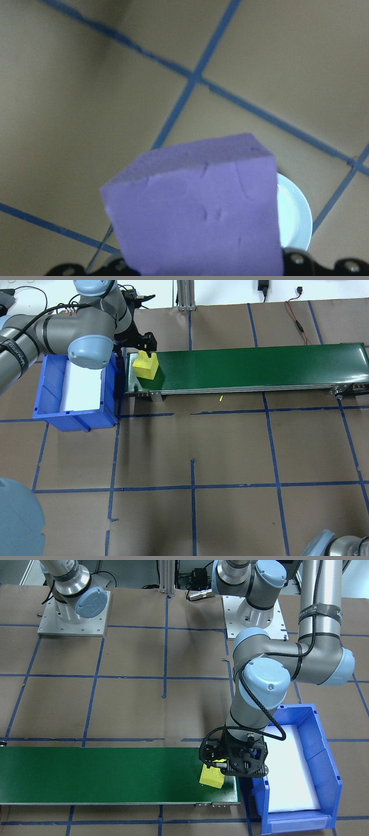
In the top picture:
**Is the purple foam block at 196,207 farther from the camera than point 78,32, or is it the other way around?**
point 78,32

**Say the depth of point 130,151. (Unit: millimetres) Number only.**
317

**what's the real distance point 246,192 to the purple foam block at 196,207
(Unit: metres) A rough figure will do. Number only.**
0.02

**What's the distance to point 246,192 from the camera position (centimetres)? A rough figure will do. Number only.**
10

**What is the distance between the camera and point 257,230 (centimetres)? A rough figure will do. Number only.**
10

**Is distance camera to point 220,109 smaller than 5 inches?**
no

